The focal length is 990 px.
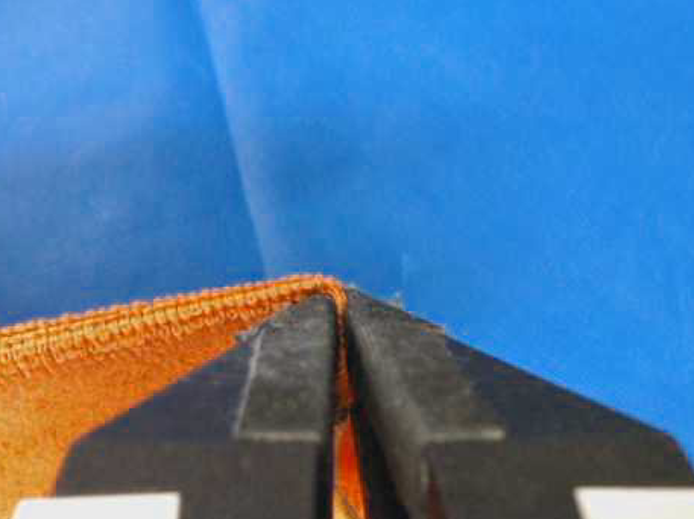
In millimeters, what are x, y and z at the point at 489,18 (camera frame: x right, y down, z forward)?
(45, -76, 317)

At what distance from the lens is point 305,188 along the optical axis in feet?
0.93

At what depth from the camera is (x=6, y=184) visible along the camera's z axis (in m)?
0.27

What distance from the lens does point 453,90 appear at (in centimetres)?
30.7

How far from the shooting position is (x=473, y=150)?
0.992 feet

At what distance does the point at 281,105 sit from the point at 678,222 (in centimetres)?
12.9

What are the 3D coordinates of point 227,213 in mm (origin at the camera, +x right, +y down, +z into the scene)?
(-34, -13, 277)

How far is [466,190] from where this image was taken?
0.30 metres

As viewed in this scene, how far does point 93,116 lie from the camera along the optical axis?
277mm

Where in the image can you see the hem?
[119,316]

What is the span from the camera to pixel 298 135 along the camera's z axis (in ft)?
0.95

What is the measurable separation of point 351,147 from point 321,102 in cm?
1.6

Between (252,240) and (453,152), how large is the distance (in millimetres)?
69

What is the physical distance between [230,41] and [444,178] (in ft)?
0.25

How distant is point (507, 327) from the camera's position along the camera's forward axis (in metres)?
0.29
